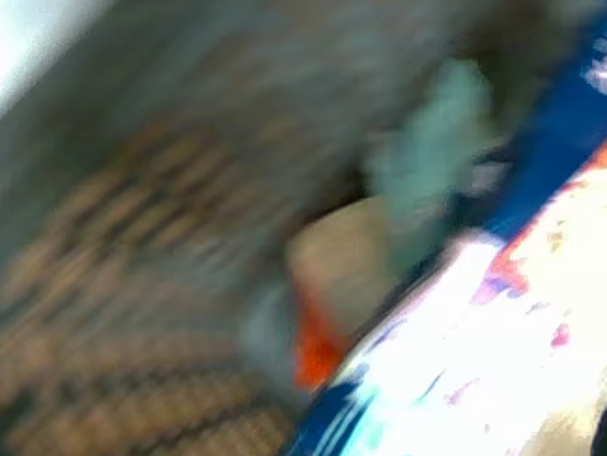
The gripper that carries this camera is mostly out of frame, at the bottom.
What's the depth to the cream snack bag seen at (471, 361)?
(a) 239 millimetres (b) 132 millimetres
a
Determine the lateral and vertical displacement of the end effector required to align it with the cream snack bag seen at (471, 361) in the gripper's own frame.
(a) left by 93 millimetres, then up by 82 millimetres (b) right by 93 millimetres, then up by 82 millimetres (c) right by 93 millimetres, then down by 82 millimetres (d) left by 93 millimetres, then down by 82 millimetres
c
